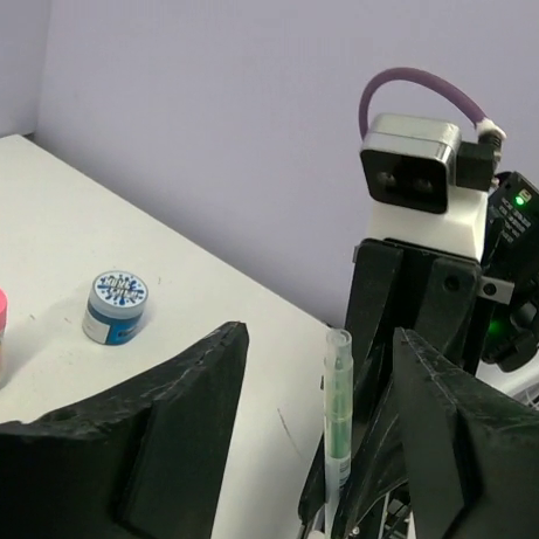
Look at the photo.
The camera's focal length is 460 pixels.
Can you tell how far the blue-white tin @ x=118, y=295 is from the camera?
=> 0.543 meters
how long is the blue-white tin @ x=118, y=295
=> 0.090 meters
